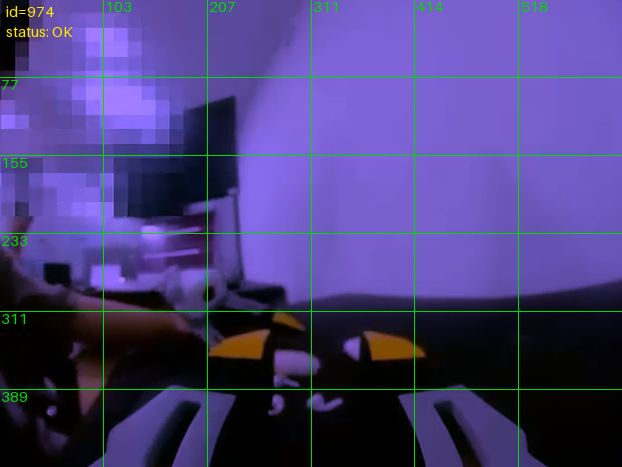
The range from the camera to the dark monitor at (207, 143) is 75.4 centimetres.
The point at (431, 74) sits 48.6 centimetres from the camera.
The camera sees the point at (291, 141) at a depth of 121.0 centimetres.
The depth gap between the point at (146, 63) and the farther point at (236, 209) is 128.6 centimetres.
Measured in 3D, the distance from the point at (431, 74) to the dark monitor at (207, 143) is 73.3 centimetres.
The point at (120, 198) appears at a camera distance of 84.7 centimetres.
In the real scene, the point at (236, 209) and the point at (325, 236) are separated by 172.7 centimetres, point to point.
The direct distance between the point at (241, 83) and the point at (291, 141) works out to 107.8 centimetres.
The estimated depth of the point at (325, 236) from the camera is 99.8 centimetres.
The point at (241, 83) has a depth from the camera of 174.8 centimetres.
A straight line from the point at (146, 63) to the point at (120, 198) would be 122.9 centimetres long.
